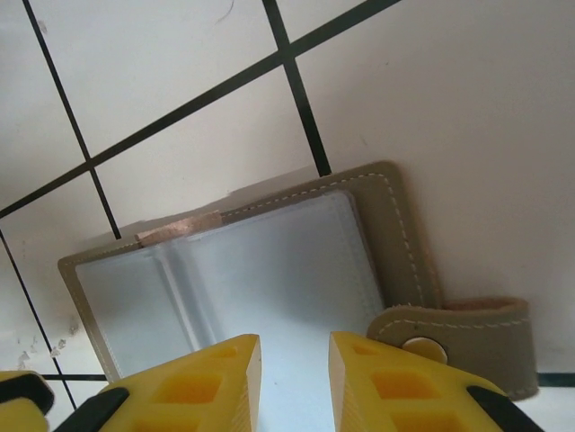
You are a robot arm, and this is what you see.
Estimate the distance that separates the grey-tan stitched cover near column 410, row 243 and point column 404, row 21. Approximately 2.1in
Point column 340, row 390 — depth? Approximately 3.0in
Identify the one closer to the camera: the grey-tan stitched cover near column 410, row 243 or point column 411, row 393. Point column 411, row 393
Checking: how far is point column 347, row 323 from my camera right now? Approximately 4.0in
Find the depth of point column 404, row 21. Approximately 3.2in
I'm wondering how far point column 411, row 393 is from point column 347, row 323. Approximately 1.2in
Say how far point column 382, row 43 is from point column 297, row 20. Approximately 0.9in
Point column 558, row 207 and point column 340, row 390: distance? Approximately 2.5in
